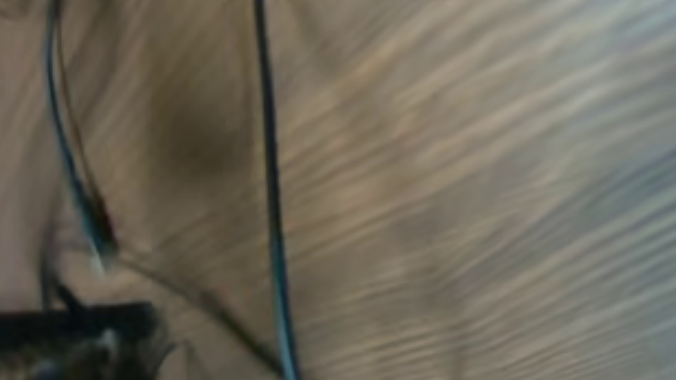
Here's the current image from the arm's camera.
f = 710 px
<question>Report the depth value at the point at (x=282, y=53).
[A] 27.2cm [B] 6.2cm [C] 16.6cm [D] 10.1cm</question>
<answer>A</answer>
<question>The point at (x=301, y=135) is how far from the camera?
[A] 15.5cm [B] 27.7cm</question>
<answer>B</answer>
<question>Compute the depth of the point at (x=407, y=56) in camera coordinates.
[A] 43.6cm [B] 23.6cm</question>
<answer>B</answer>
